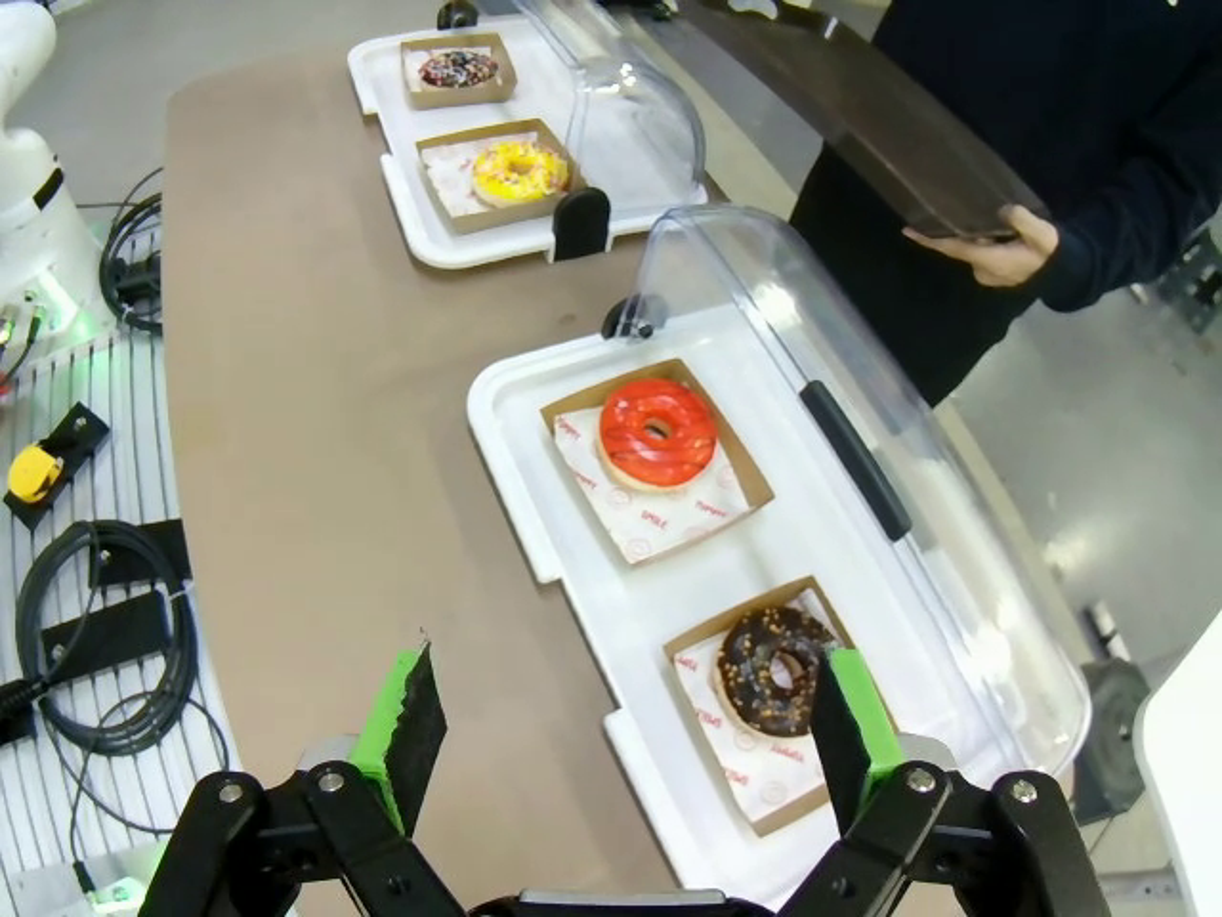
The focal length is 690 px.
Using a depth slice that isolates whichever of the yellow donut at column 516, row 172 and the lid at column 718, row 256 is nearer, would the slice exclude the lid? no
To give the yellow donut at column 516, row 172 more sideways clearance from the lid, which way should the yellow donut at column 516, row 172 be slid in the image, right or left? left
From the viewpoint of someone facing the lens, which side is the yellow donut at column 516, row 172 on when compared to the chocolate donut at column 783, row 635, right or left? right
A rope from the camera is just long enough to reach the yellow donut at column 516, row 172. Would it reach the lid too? yes
